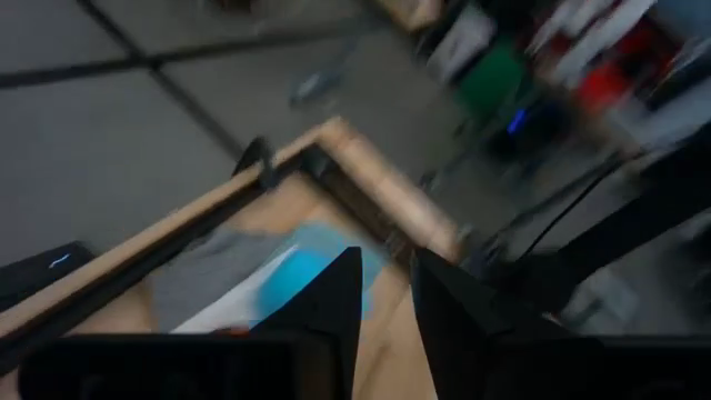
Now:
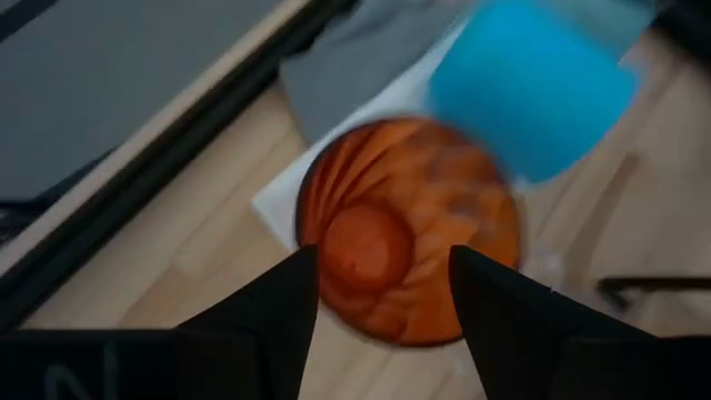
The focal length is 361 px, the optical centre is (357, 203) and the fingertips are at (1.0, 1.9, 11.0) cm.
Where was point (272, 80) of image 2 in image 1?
[135, 283]
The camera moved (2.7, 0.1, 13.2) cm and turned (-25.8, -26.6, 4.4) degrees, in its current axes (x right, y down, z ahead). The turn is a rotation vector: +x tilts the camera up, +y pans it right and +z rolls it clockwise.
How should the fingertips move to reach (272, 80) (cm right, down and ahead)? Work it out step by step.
Match in image 1: (135, 283)
Lens distortion: small
Corrected for the turn = (135, 283) rotated by (25.8, 26.6, -4.4) degrees = (327, 124)
Parallax in x = 327 - 272 = 55 px
Pixels from centre = 327 - 357 = -30 px
Depth = (focal length * move right - pixels from centre * move ahead) / parallax = (361 * 2.7 - (-30) * 13.2) / 55 = (974.7 - (-396)) / 55 = 1370.7 / 55 = 24.9 cm
Right of the camera = (x - centre x) * depth / focal length = (272 - 357) * 24.9 / 361 = -5.9 cm
Down from the camera = (y - centre y) * depth / focal length = (80 - 203) * 24.9 / 361 = -8.5 cm
Offset = (right, down, depth) - fingertips = (-5.9, -8.5, 24.9) - (1.0, 1.9, 11.0) = (-6.9, -10.4, 13.9) cm
Between the fingers? no
